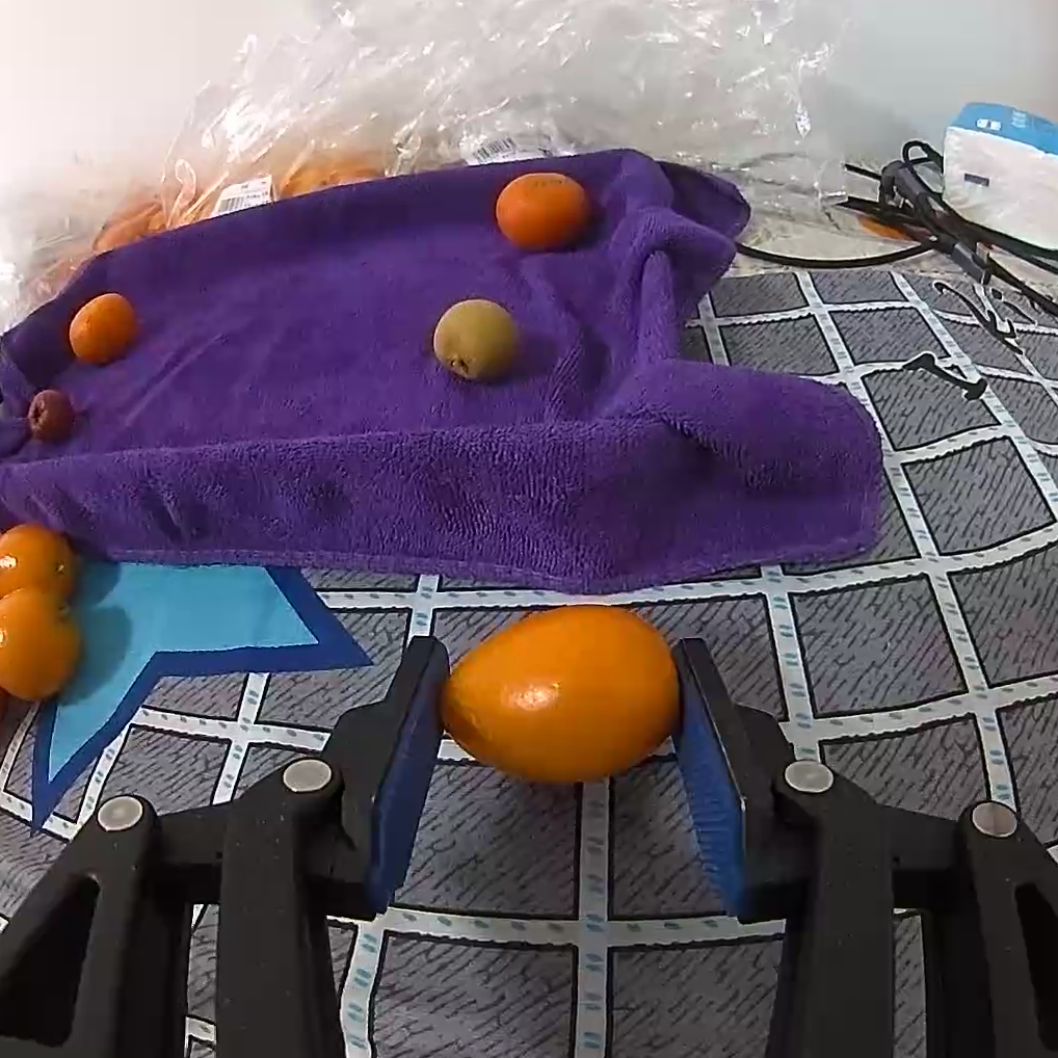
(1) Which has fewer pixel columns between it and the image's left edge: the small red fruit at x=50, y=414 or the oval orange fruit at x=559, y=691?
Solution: the small red fruit
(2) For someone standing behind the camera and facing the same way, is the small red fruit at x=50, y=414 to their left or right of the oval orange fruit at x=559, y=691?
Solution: left
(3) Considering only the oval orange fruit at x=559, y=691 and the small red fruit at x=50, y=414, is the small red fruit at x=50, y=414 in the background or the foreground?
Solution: the background
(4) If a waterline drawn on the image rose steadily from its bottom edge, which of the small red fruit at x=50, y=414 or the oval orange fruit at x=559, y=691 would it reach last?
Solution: the small red fruit
